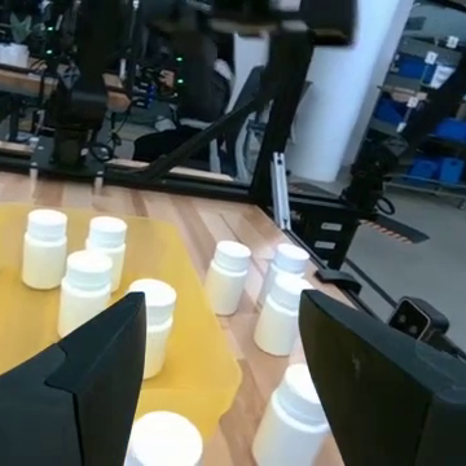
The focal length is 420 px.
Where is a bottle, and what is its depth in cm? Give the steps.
Location: (44, 244)
Endpoints: (42, 289), (47, 210)
Size in pixels = √((47 - 42)² + (289 - 210)²) = 79 px
Physical size ≈ 7.7 cm
Depth = focal length × physical size / size in pixels = 420 × 7.7 / 79 = 40.9 cm
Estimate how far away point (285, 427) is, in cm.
25.7
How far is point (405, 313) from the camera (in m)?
0.443
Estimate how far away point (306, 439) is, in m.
0.255
